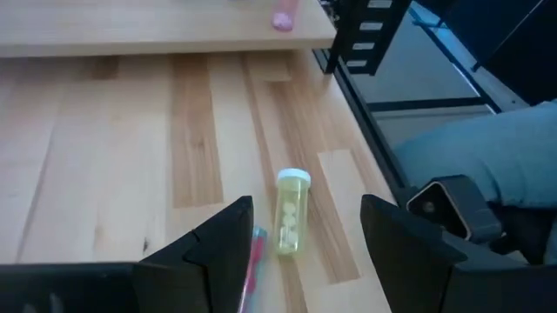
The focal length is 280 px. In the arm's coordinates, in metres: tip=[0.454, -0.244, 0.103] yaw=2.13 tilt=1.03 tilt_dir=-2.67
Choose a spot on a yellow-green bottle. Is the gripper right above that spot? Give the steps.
Yellow-green bottle: pixel (292, 177)
Spot straight below the gripper: (275, 281)
Offset right in the picture ≈ 0.010 m
Offset up in the picture ≈ 0.068 m
Picture right, in the arm's axes = (cos(yaw), sin(yaw)) = (cos(2.13), sin(2.13)) = (-0.531, 0.848)
Picture up, in the arm's axes = (-sin(yaw), cos(yaw)) = (-0.848, -0.531)
Move = offset right × picture right + offset up × picture up = 0.010 × (-0.531, 0.848) + 0.068 × (-0.848, -0.531) = (-0.063, -0.028) m
Target = tip + move = (0.454, -0.244) + (-0.063, -0.028) = (0.391, -0.272) m
Length of the move = √((-0.063)² + (-0.028)²) = 0.069 m
Lined up (within 0.02 m)? 0.069 ≥ 0.02, so no
